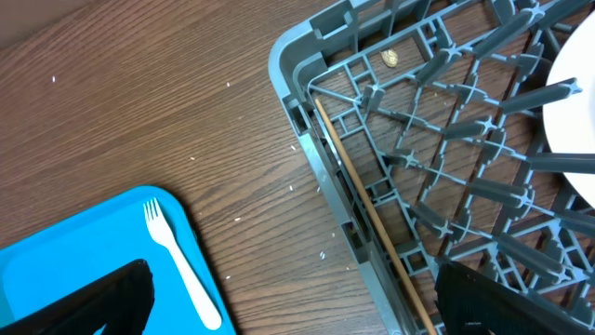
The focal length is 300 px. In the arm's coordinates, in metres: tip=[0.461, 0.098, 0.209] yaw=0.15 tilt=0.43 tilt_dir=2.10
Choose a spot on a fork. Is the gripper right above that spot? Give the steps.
Fork: at (160, 231)
Where the gripper would land: (330, 194)
Gap right in the picture: about -0.186 m
Gap up in the picture: about -0.046 m
Picture right, in the arm's axes = (cos(yaw), sin(yaw)) = (cos(0.15), sin(0.15)) = (0.989, 0.149)
Picture up, in the arm's axes = (-sin(yaw), cos(yaw)) = (-0.149, 0.989)
Move = gap right * picture right + gap up * picture up = -0.186 * (0.989, 0.149) + (-0.046) * (-0.149, 0.989) = (-0.177, -0.073) m
New position = tip + move = (0.461, 0.098) + (-0.177, -0.073) = (0.284, 0.025) m
Distance to move = sqrt((-0.177)^2 + (-0.073)^2) = 0.191 m
Lined up (within 0.02 m)? 0.191 >= 0.02, so no
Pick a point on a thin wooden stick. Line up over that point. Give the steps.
Thin wooden stick: at (337, 143)
Where the gripper would land: (330, 194)
Gap right in the picture: about 0.008 m
Gap up in the picture: about 0.050 m
Picture right, in the arm's axes = (cos(yaw), sin(yaw)) = (cos(0.15), sin(0.15)) = (0.989, 0.149)
Picture up, in the arm's axes = (-sin(yaw), cos(yaw)) = (-0.149, 0.989)
Move = gap right * picture right + gap up * picture up = 0.008 * (0.989, 0.149) + 0.050 * (-0.149, 0.989) = (0.000, 0.051) m
New position = tip + move = (0.461, 0.098) + (0.000, 0.051) = (0.461, 0.149) m
Distance to move = sqrt(0.000^2 + 0.051^2) = 0.051 m
Lined up to begin with (within 0.02 m)? 0.051 >= 0.02, so no
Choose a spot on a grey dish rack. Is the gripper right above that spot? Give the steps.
Grey dish rack: at (548, 268)
Where the gripper would land: (330, 194)
Gap right in the picture: about 0.149 m
Gap up in the picture: about -0.035 m
Picture right, in the arm's axes = (cos(yaw), sin(yaw)) = (cos(0.15), sin(0.15)) = (0.989, 0.149)
Picture up, in the arm's axes = (-sin(yaw), cos(yaw)) = (-0.149, 0.989)
Move = gap right * picture right + gap up * picture up = 0.149 * (0.989, 0.149) + (-0.035) * (-0.149, 0.989) = (0.153, -0.012) m
New position = tip + move = (0.461, 0.098) + (0.153, -0.012) = (0.614, 0.086) m
Distance to move = sqrt(0.153^2 + (-0.012)^2) = 0.153 m
Lined up (within 0.02 m)? 0.153 >= 0.02, so no
